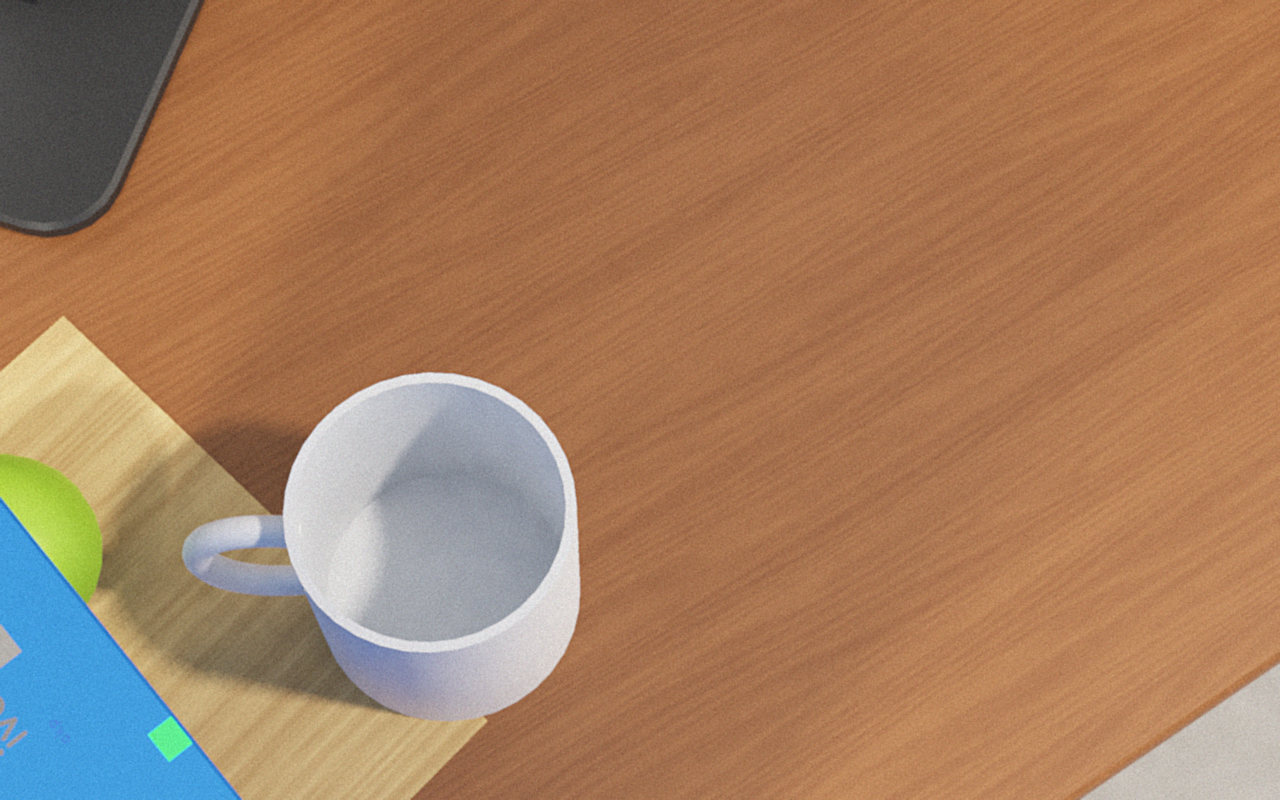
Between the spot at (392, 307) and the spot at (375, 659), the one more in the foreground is the spot at (375, 659).
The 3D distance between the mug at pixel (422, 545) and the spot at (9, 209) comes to 19.2 cm.
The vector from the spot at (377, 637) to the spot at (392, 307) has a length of 17.2 cm.
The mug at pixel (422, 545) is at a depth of 80.1 cm.
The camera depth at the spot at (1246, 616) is 80.1 cm.
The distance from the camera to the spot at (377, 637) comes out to 69.8 cm.
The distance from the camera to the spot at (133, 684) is 47.0 cm.
